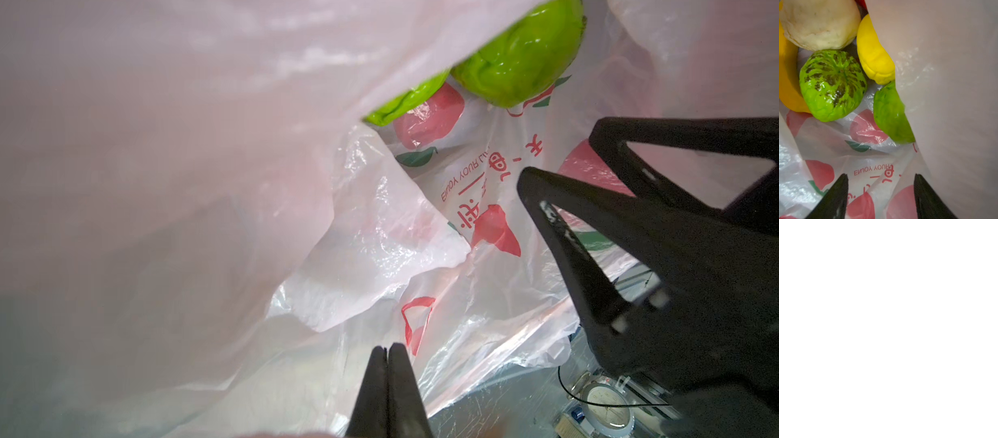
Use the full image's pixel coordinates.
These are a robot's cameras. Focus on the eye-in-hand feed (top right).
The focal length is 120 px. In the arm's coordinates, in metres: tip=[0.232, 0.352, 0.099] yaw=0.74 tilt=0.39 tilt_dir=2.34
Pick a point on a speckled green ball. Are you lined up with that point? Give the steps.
Speckled green ball: at (831, 85)
Where the gripper would land: (881, 142)
Offset right in the image: about -0.044 m
Offset up in the image: about 0.069 m
Image right, in the arm's axes = (cos(yaw), sin(yaw)) = (cos(0.74), sin(0.74)) = (0.738, 0.674)
Image up, in the arm's axes = (-sin(yaw), cos(yaw)) = (-0.674, 0.738)
Move = offset right * image right + offset up * image up = -0.044 * (0.738, 0.674) + 0.069 * (-0.674, 0.738) = (-0.079, 0.021) m
Target = tip + move = (0.232, 0.352) + (-0.079, 0.021) = (0.153, 0.373) m
Length of the move = sqrt((-0.079)^2 + 0.021^2) = 0.082 m
Lined up (within 0.02 m)? 0.082 >= 0.02, so no
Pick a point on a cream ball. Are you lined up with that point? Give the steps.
Cream ball: at (820, 24)
Where the gripper would land: (881, 142)
Offset right in the image: about -0.058 m
Offset up in the image: about 0.123 m
Image right, in the arm's axes = (cos(yaw), sin(yaw)) = (cos(0.74), sin(0.74)) = (0.738, 0.674)
Image up, in the arm's axes = (-sin(yaw), cos(yaw)) = (-0.674, 0.738)
Move = offset right * image right + offset up * image up = -0.058 * (0.738, 0.674) + 0.123 * (-0.674, 0.738) = (-0.126, 0.052) m
Target = tip + move = (0.232, 0.352) + (-0.126, 0.052) = (0.106, 0.404) m
Length of the move = sqrt((-0.126)^2 + 0.052^2) = 0.136 m
Lined up (within 0.02 m)? 0.136 >= 0.02, so no
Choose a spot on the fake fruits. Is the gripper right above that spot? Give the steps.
Fake fruits: at (835, 62)
Where the gripper would land: (881, 142)
Offset right in the image: about -0.047 m
Offset up in the image: about 0.093 m
Image right, in the arm's axes = (cos(yaw), sin(yaw)) = (cos(0.74), sin(0.74)) = (0.738, 0.674)
Image up, in the arm's axes = (-sin(yaw), cos(yaw)) = (-0.674, 0.738)
Move = offset right * image right + offset up * image up = -0.047 * (0.738, 0.674) + 0.093 * (-0.674, 0.738) = (-0.097, 0.037) m
Target = tip + move = (0.232, 0.352) + (-0.097, 0.037) = (0.135, 0.389) m
Length of the move = sqrt((-0.097)^2 + 0.037^2) = 0.104 m
Lined up (within 0.02 m)? 0.104 >= 0.02, so no
